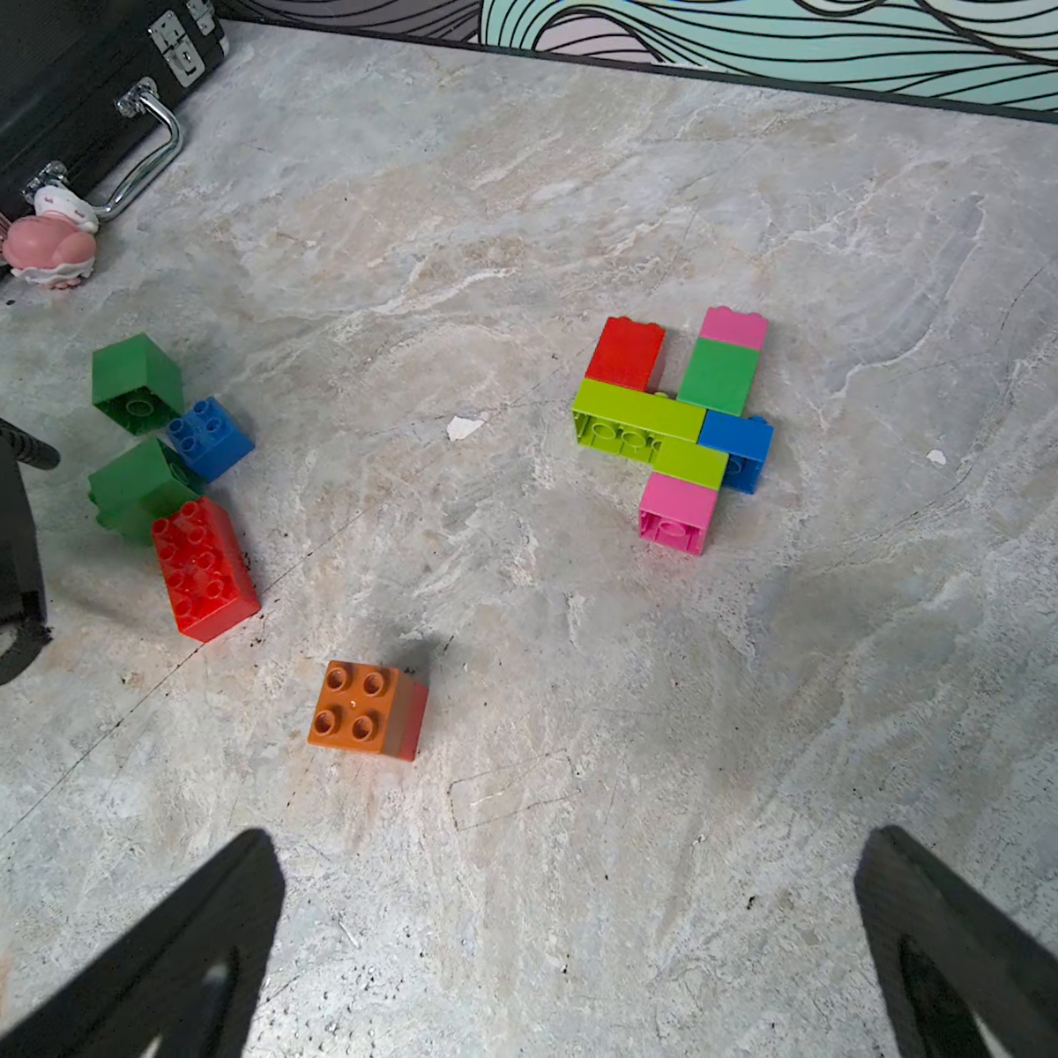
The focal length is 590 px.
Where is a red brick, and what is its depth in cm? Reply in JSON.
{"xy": [202, 567], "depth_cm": 29.4}
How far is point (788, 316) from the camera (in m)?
0.35
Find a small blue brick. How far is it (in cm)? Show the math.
Location: (212, 438)
Opposite edges: (185, 414), (229, 468)
Apparent size = sqrt((229 - 185)^2 + (468 - 414)^2) = 70 px
True size ≈ 3.7 cm
Distance = focal length * true size / apparent size = 590 * 3.7 / 70 = 31.2 cm
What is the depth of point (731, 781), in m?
0.25
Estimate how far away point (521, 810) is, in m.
0.26
